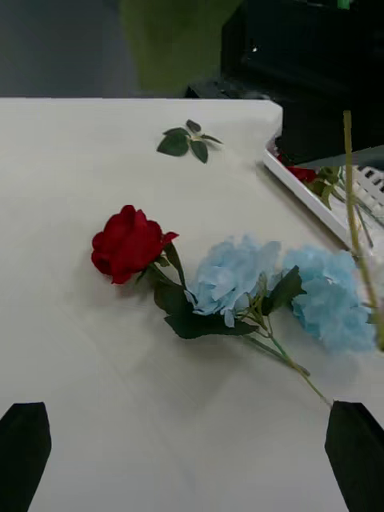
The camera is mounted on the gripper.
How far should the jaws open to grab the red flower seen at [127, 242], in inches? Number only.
3.0
